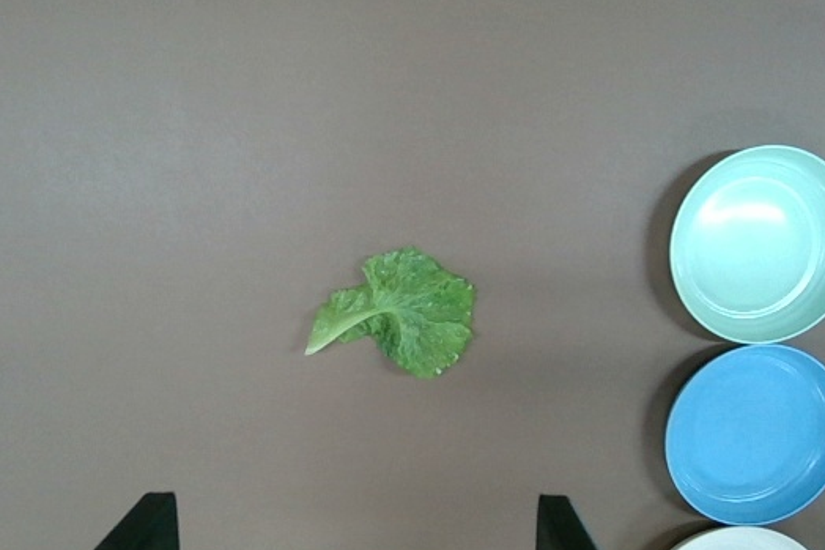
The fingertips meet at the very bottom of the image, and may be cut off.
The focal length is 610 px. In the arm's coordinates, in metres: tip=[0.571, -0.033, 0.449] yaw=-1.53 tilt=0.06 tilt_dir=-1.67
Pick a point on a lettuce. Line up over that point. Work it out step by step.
Lettuce: pixel (413, 304)
Where the gripper would land: (359, 321)
Gap right in the image ≈ 0.053 m
Gap up in the image ≈ 0.015 m
Image right, in the arm's axes = (cos(yaw), sin(yaw)) = (cos(-1.53), sin(-1.53)) = (0.041, -0.999)
Image up, in the arm's axes = (-sin(yaw), cos(yaw)) = (0.999, 0.041)
Move = gap right · image right + gap up · image up = 0.053 · (0.041, -0.999) + 0.015 · (0.999, 0.041) = (0.017, -0.052) m
Target = tip + move = (0.571, -0.033) + (0.017, -0.052) = (0.588, -0.085) m
Distance to move = √(0.017² + (-0.052)²) = 0.055 m
Lined up to begin with (within 0.02 m)? 0.055 ≥ 0.02, so no
